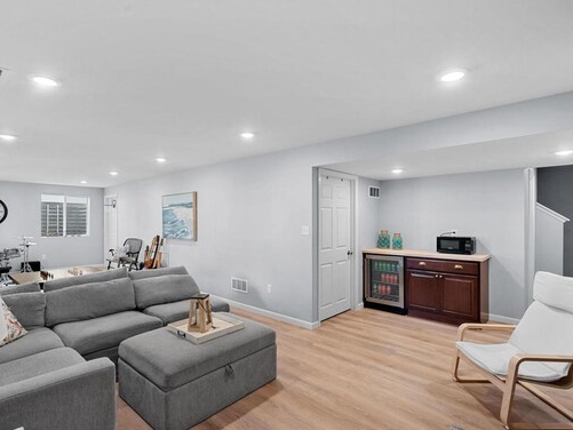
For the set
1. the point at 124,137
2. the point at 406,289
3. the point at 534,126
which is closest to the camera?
the point at 534,126

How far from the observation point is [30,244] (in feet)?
22.9

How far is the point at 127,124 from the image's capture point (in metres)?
3.22

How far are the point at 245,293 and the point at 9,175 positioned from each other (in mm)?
5768

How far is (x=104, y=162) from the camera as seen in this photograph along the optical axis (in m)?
5.28

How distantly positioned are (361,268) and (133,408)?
12.3 feet

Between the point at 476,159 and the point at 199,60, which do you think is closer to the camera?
the point at 199,60

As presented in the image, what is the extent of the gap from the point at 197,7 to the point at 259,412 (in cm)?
253

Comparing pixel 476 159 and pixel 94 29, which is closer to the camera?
pixel 94 29

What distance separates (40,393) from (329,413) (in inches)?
71.2

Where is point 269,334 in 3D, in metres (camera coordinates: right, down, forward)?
(-0.15, 1.02, 2.78)

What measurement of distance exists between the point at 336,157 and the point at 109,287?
2890 millimetres

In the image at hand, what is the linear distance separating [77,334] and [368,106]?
10.2ft

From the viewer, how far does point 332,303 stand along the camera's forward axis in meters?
4.64

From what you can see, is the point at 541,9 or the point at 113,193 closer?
the point at 541,9

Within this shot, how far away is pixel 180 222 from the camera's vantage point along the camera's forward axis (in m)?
6.11

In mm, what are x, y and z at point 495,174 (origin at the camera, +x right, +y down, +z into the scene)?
(2840, -552, 4621)

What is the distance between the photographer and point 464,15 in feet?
5.27

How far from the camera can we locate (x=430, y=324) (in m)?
4.40

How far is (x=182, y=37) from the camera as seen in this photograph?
1706mm

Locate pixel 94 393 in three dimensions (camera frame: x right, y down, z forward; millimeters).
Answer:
(-981, 912, 1628)

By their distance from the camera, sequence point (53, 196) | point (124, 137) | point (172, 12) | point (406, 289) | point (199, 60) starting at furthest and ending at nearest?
point (53, 196)
point (406, 289)
point (124, 137)
point (199, 60)
point (172, 12)

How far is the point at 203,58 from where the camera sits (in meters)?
1.95
